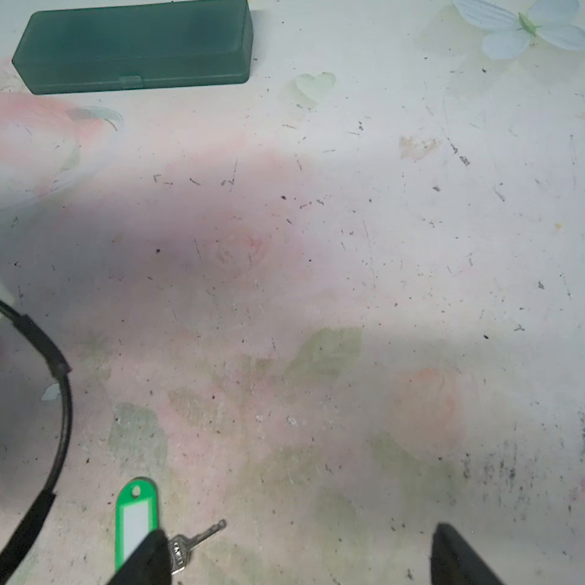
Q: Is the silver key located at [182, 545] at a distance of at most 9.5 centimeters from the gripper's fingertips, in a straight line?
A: no
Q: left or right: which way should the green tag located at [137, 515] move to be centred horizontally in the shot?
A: right
